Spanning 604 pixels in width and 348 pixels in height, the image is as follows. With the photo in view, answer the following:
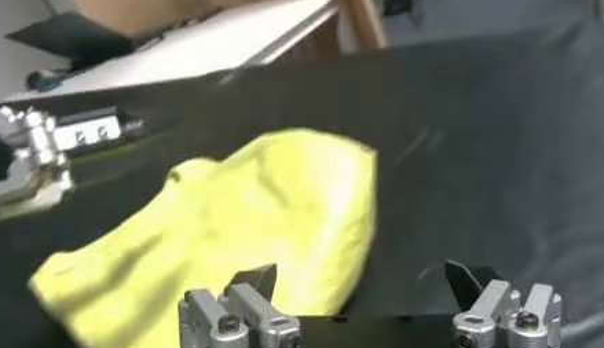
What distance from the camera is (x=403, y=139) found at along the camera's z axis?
0.428 m

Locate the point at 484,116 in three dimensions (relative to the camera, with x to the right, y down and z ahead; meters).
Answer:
(0.169, -0.053, 0.404)

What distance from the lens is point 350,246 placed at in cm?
26.4

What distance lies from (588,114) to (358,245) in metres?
0.231

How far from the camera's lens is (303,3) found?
124.6 centimetres

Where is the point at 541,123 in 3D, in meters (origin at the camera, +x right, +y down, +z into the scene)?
(0.201, -0.043, 0.363)

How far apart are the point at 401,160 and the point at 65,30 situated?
4.779 ft

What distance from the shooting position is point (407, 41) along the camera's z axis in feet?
10.130

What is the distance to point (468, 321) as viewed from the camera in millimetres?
152

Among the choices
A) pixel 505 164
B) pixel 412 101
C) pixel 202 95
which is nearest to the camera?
pixel 505 164

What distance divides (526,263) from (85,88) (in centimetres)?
132.7

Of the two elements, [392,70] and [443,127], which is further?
[392,70]

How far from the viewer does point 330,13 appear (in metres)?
1.237

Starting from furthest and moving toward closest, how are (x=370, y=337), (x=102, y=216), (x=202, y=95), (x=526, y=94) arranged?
(x=202, y=95), (x=102, y=216), (x=526, y=94), (x=370, y=337)

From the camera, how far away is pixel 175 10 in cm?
220.3

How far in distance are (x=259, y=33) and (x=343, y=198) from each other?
0.939 m

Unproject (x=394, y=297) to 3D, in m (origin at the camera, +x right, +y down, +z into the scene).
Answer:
(0.058, 0.077, 0.281)

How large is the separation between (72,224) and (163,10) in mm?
1860

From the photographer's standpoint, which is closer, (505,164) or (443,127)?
(505,164)

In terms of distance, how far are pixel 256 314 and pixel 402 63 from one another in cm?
48.3

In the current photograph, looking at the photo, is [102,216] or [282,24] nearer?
[102,216]

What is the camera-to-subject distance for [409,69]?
22.01 inches

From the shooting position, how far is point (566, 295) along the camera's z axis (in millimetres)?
232
